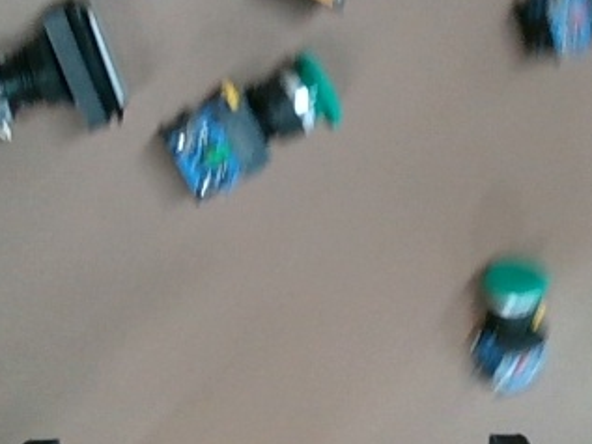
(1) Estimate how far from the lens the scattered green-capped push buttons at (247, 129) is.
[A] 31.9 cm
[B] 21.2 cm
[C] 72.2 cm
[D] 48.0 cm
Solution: [A]
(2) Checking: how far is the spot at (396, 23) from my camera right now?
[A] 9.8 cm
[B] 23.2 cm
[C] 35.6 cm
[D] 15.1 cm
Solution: [C]
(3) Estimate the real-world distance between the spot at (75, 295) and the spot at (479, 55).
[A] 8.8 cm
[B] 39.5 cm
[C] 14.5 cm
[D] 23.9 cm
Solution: [D]
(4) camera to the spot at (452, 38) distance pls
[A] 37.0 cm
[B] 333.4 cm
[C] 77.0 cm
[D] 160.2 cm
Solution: [A]
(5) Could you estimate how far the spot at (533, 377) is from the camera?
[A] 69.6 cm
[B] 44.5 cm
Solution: [B]
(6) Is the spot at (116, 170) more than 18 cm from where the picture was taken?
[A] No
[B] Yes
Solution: [B]
